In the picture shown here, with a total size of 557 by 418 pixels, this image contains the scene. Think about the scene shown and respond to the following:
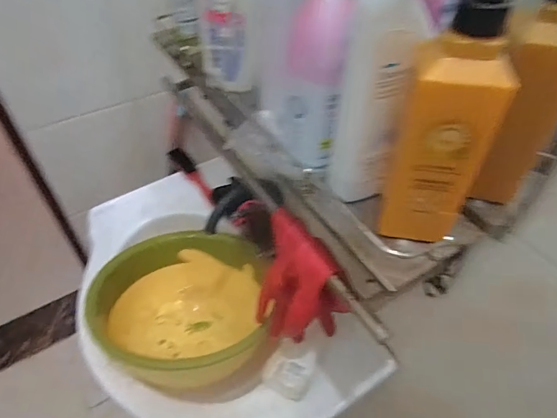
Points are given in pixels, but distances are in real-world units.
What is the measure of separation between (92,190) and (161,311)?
22.78 inches

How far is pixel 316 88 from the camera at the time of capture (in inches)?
14.28

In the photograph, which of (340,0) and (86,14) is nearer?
(340,0)

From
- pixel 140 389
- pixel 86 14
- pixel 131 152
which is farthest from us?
pixel 131 152

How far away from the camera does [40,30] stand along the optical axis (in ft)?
2.885

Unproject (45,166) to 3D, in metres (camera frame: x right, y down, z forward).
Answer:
(-0.642, -0.117, 1.095)

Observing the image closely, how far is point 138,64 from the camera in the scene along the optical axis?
3.333 ft

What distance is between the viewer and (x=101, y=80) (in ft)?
3.336

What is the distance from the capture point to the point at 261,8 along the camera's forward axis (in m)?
0.444

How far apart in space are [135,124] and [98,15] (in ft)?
0.953

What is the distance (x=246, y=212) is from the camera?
2.578 ft

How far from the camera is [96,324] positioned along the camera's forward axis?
66.0 centimetres

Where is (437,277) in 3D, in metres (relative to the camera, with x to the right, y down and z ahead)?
(0.198, 0.085, 0.496)

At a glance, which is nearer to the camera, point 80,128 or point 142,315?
point 142,315

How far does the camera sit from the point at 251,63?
1.674ft

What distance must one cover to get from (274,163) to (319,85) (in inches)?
4.13

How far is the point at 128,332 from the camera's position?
0.769m

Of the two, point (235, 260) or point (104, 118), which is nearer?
point (235, 260)

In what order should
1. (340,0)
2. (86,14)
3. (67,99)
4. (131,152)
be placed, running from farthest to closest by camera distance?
(131,152)
(67,99)
(86,14)
(340,0)

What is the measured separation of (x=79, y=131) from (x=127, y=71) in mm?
216

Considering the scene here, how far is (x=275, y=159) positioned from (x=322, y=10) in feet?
0.510

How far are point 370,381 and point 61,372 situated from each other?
4.202 ft

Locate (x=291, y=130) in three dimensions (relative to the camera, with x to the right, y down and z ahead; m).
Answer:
(0.014, -0.082, 0.421)
